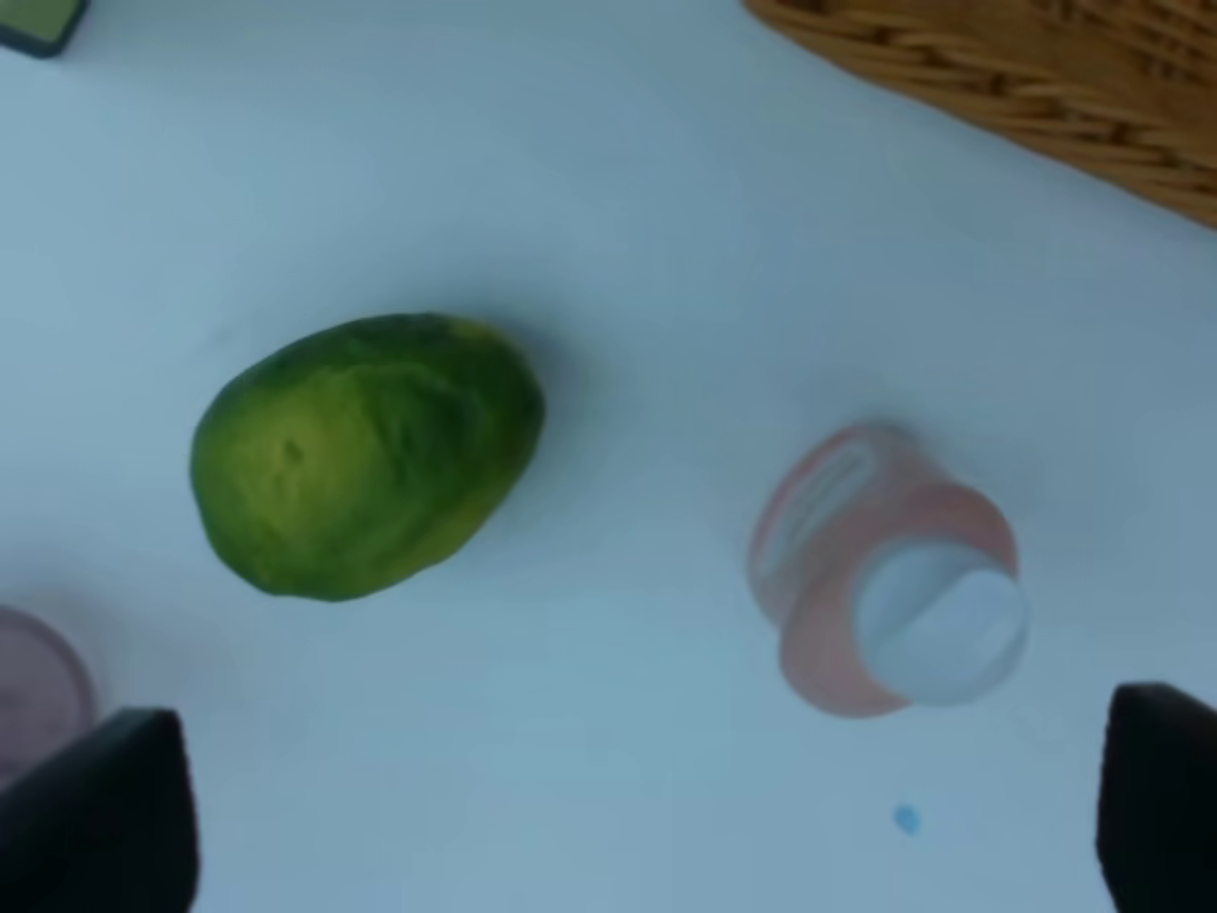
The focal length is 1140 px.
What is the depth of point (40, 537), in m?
0.305
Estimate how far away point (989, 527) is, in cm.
21.5
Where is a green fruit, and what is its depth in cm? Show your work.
Position in the image: (360, 459)
Endpoints: (205, 533), (530, 371)
Apparent size = √((530 - 205)² + (533 - 371)²) = 363 px
True size ≈ 8.1 cm
Depth = focal length · true size / apparent size = 1140 · 8.1 / 363 = 25.4 cm
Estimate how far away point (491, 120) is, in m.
0.283
